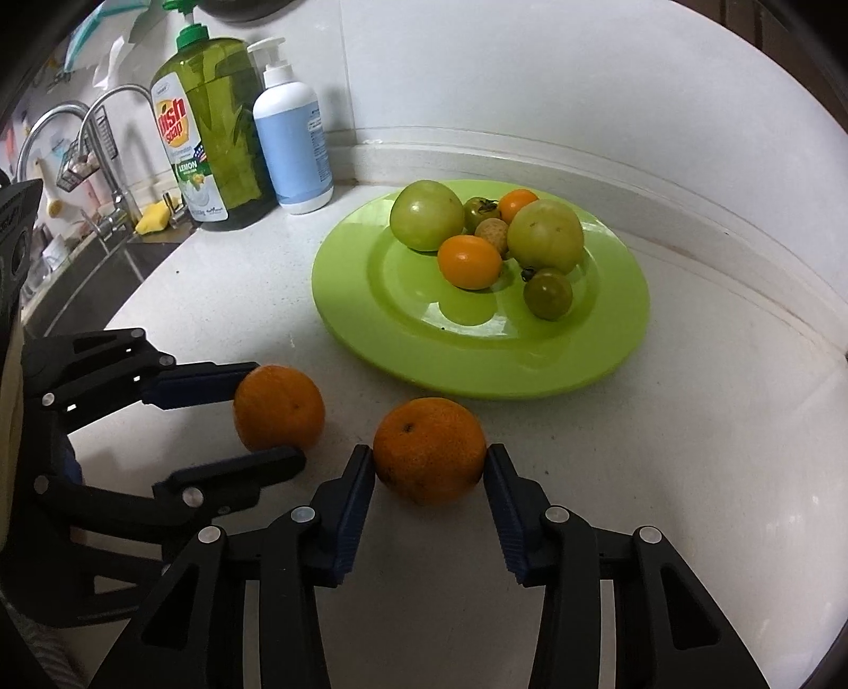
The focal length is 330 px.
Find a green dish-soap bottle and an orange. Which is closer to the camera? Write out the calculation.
Green dish-soap bottle: at (239, 187), depth ≈ 25.0 cm
Orange: at (428, 443), depth ≈ 10.5 cm
Depths: 10.5 < 25.0
Answer: orange
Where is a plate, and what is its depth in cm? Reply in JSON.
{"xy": [384, 297], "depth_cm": 19.3}
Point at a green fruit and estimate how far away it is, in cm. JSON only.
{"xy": [428, 213], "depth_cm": 19.1}
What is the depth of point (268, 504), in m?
0.129
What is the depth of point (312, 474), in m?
0.138
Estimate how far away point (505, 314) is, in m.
0.184
